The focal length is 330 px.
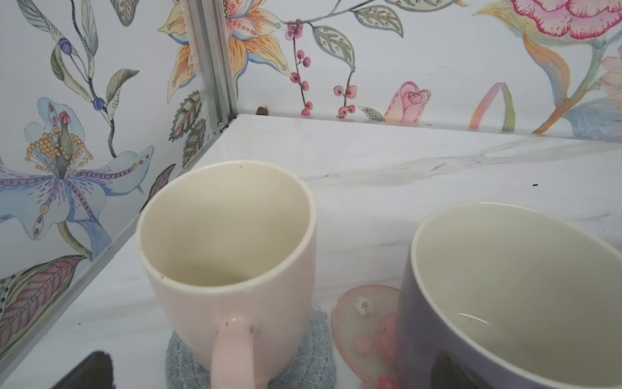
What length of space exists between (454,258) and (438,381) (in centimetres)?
10.6

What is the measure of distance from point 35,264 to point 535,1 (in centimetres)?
56.1

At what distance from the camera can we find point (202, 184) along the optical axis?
0.173m

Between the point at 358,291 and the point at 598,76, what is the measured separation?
0.379 meters

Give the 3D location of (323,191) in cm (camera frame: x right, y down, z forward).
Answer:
(1.1, -0.3, 33.6)

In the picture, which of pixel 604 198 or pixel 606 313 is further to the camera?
pixel 604 198

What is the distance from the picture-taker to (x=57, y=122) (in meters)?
0.272

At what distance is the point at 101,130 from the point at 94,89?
0.039m

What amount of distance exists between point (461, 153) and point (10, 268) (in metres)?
0.448

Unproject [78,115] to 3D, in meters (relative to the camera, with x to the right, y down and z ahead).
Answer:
(-0.226, -0.072, 0.292)

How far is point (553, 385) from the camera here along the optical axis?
0.378 ft

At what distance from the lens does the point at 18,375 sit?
19.4cm

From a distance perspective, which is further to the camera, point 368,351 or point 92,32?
point 92,32

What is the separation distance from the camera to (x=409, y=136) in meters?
0.415

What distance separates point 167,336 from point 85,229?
178 millimetres

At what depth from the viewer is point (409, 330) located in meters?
0.156

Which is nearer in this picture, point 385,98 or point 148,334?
point 148,334

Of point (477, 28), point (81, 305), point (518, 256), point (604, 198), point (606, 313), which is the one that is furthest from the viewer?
point (477, 28)

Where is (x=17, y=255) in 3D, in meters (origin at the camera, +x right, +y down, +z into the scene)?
(-0.251, 0.049, 0.254)

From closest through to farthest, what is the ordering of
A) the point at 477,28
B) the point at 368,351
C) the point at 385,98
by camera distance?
1. the point at 368,351
2. the point at 477,28
3. the point at 385,98

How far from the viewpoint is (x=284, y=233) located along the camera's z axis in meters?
0.175

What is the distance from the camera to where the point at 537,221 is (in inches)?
6.86

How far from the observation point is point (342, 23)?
0.431 meters
